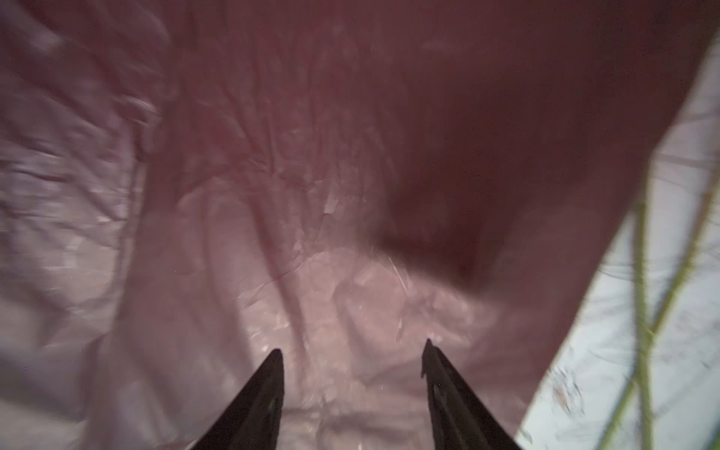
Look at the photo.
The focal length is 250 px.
If I drew a straight line from point x=54, y=407 to point x=213, y=387, how long would it be (m)? Roughly is fine. Reply in plain English.
Answer: roughly 0.14 meters
How far does point x=651, y=65 sit from point x=120, y=351 (m)? Roughly is fine. Reply in plain English.
Answer: 0.35 meters or so.
If I'm looking through this camera, how far away is point x=120, y=351 (m)? Roughly is fine. Reply in plain English.
Answer: Approximately 0.18 meters.
Could you estimate how far point x=477, y=264 is from the camera (m)? Roughly is fine. Reply in plain English.
Answer: Its depth is about 0.14 meters.
How far off is point x=477, y=264 from point x=344, y=326 (m)? Roughly is fine. Reply in plain English.
Answer: It's about 0.09 meters.
What depth would a depth sensor at the camera report for point x=257, y=48 (m)? Roughly is fine. Reply in plain English.
Answer: The depth is 0.14 meters.
Hey, which is nearer the camera, point x=54, y=407 or point x=344, y=326? Reply in plain English.
Answer: That's point x=344, y=326.
Does point x=213, y=387 appear deeper in the image than point x=651, y=65? Return a boolean.
Answer: true
